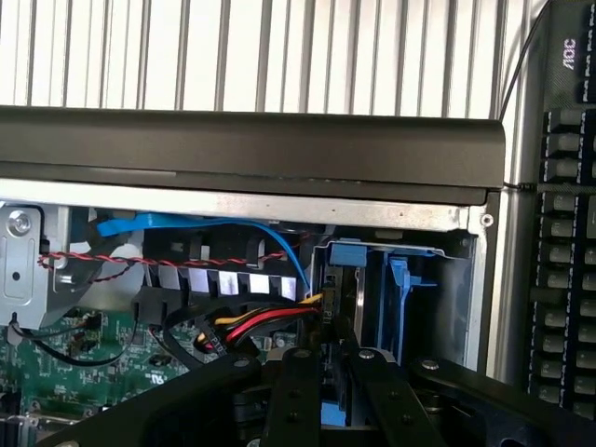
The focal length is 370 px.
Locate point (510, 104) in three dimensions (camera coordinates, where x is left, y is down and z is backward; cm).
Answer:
(-18.2, -10.5, -31.0)

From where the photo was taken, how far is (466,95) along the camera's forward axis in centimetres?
31.9

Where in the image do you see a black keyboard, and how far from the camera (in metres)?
(563, 279), 0.267 metres

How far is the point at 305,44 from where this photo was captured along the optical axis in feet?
1.110

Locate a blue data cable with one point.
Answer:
(187,223)

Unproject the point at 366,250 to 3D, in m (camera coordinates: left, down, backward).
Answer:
(-0.032, 0.011, -0.169)

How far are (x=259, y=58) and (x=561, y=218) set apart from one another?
0.944 ft

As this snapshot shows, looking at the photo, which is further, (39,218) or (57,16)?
(57,16)

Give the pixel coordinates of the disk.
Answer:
(332,414)

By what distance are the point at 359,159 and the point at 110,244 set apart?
16.0cm

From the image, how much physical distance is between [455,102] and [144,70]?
29.5 centimetres

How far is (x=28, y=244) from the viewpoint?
0.255 m

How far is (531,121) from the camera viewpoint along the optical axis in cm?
30.1

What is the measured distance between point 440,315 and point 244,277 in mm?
118

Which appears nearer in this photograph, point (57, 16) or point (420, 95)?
point (420, 95)

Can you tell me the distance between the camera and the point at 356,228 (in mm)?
172

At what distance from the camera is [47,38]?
0.369 meters

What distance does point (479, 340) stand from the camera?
15.0 cm

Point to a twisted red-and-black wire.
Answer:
(140, 259)

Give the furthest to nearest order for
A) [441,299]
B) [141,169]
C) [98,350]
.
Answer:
1. [98,350]
2. [441,299]
3. [141,169]

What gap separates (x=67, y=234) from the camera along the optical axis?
0.599 ft
